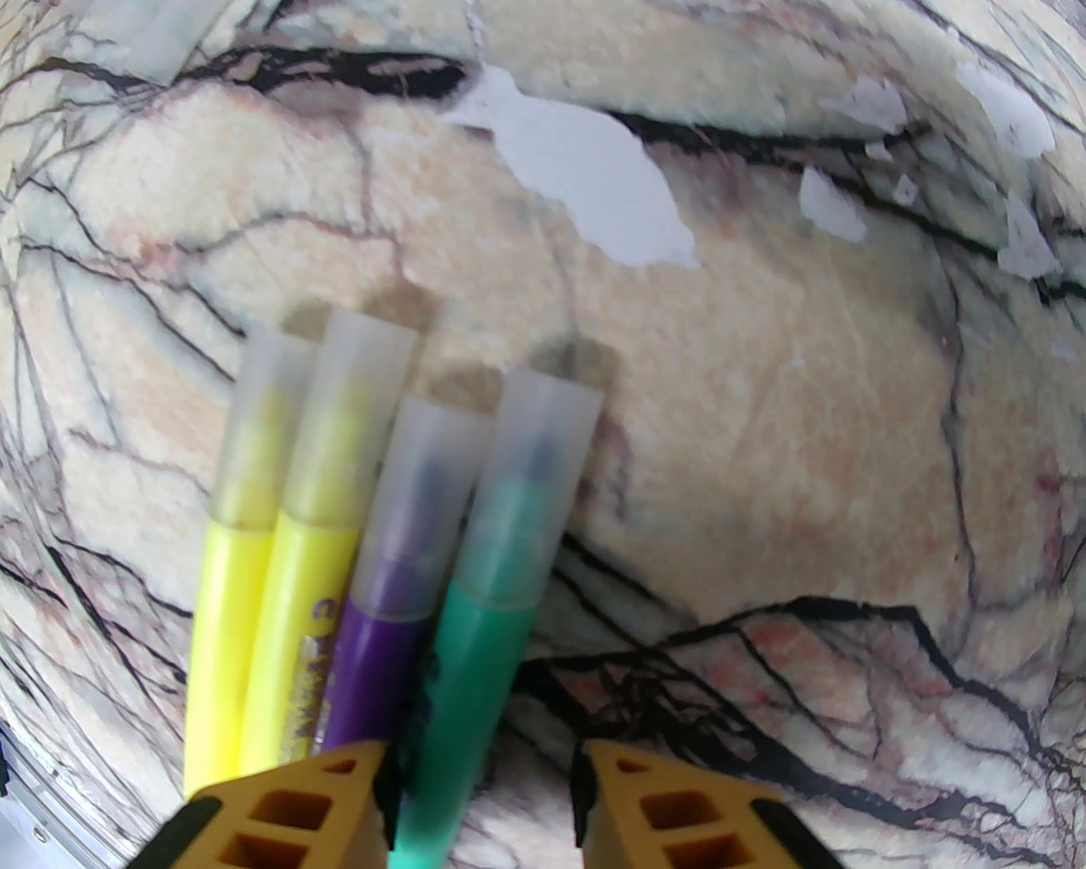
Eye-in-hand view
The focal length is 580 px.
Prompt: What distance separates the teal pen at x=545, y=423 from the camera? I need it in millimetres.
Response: It's about 89mm away.

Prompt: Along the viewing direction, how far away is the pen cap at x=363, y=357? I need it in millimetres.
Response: It's 90mm away.

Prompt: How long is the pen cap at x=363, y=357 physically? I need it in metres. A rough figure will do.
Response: I make the pen cap at x=363, y=357 about 0.04m.

